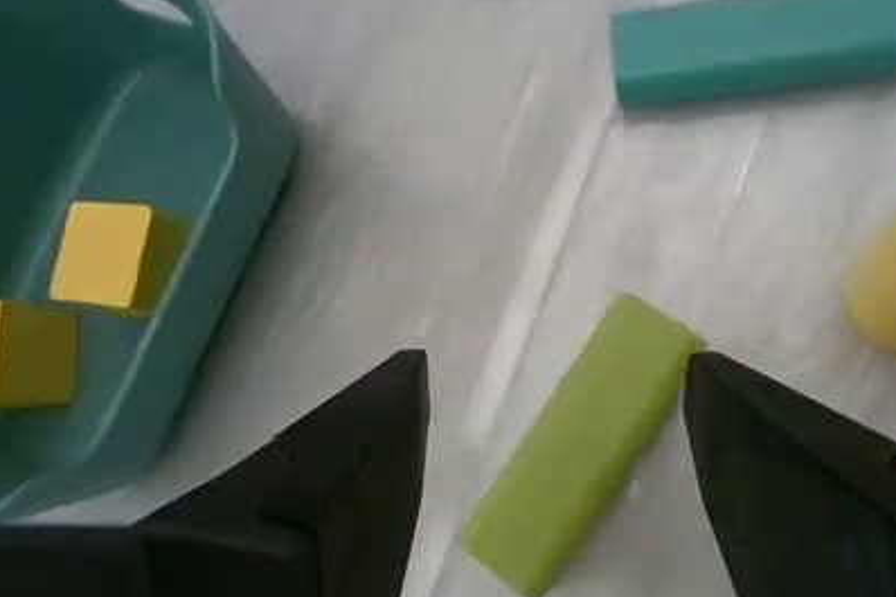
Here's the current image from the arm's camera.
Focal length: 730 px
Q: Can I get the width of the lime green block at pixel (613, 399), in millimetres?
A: 25 mm
